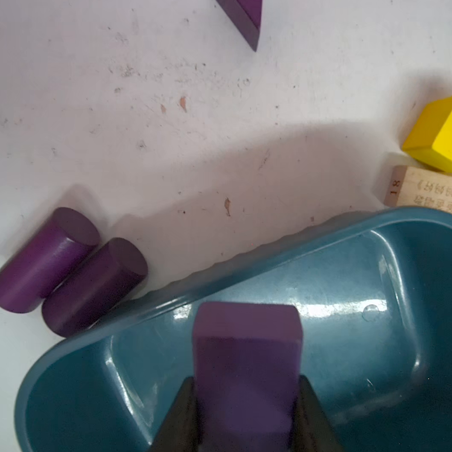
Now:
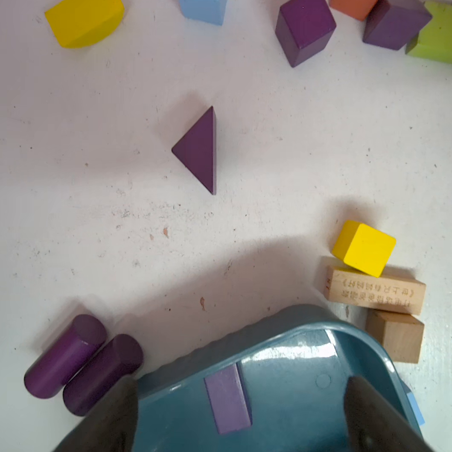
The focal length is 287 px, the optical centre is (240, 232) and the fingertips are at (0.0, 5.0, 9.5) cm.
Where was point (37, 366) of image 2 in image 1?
[7, 271]
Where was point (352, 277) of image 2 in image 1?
[431, 177]
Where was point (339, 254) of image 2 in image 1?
[420, 144]
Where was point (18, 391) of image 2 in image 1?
out of view
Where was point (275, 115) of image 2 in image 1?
out of view
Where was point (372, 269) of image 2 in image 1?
out of view
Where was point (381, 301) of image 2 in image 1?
out of view
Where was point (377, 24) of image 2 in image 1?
out of view
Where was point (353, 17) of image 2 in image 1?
out of view
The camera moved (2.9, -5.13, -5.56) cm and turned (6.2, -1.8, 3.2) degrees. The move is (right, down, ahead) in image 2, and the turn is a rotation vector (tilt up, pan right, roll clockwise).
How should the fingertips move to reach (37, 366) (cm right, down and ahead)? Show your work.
Same point in image 1: (7, 271)
Lens distortion: small, but non-square pixels can throw off triangulation
Depth: about 21.9 cm
Right of the camera: about -15.5 cm
Down from the camera: about 9.7 cm
Offset = (right, down, depth) - fingertips = (-15.5, 9.7, 21.9) - (0.0, 5.0, 9.5) = (-15.5, 4.7, 12.4) cm
Is that point where the fingertips would close? no
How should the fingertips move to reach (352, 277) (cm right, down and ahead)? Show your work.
Same point in image 1: (431, 177)
Lens distortion: small
Corrected for the turn = (431, 177) rotated by (-6.2, 1.8, -3.2) degrees = (438, 197)
Disparity in x = 438 - 352 = 86 px
Pixels from centre = 438 - 240 = 198 px
Depth = (focal length * move right - pixels from centre * move ahead) / disparity = (287 * 2.9 - 198 * (-5.56)) / 86 = (832.3 - (-1100.88)) / 86 = 1933.18 / 86 = 22.5 cm
Right of the camera: about 8.8 cm
Down from the camera: about 3.3 cm
Offset = (right, down, depth) - fingertips = (8.8, 3.3, 22.5) - (0.0, 5.0, 9.5) = (8.8, -1.7, 13.0) cm
Is that point where the fingertips would close? no
